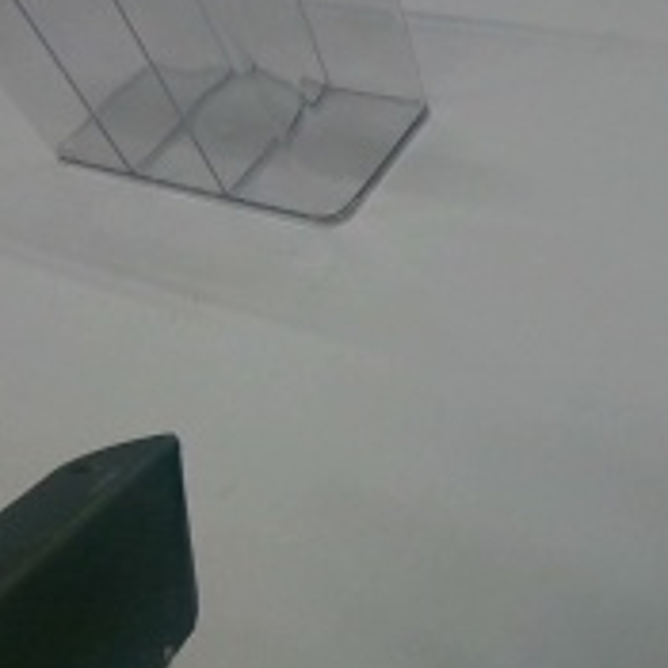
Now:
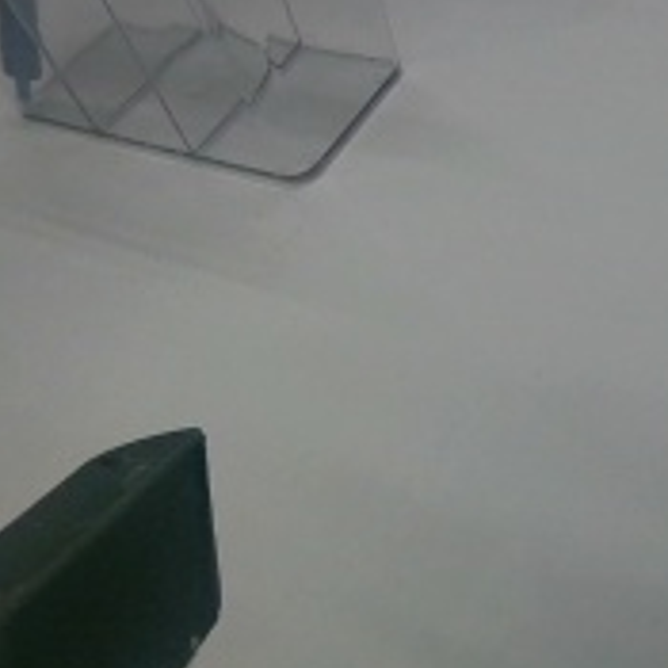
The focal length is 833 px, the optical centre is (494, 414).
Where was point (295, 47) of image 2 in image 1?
[325, 89]
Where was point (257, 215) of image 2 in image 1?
[291, 255]
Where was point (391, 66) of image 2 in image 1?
[419, 107]
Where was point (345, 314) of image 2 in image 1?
[381, 353]
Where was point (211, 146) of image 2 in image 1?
[245, 188]
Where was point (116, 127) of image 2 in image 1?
[150, 169]
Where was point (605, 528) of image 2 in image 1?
[645, 567]
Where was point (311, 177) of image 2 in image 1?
[343, 217]
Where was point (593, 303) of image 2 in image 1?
[626, 341]
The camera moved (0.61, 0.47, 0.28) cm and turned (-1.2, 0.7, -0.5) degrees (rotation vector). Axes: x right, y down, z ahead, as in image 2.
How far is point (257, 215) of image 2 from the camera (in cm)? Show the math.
Same point in image 1: (291, 255)
Lens distortion: small
Without the rotation = (291, 255) rotated by (1.2, -0.7, 0.5) degrees = (281, 234)
Shift in x = 281 - 257 = 24 px
Pixels from centre = 281 - 494 = -213 px
Depth = (focal length · move right - pixels from centre · move ahead) / shift = (833 · 0.61 - (-213) · 0.28) / 24 = (508.13 - (-59.64)) / 24 = 567.77 / 24 = 23.7 cm
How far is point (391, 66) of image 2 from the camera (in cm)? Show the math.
Same point in image 1: (419, 107)
Lens distortion: small
Without the rotation = (419, 107) rotated by (1.2, -0.7, 0.5) degrees = (411, 86)
Shift in x = 411 - 391 = 20 px
Pixels from centre = 411 - 494 = -83 px
Depth = (focal length · move right - pixels from centre · move ahead) / shift = (833 · 0.61 - (-83) · 0.28) / 20 = (508.13 - (-23.24)) / 20 = 531.37 / 20 = 26.6 cm
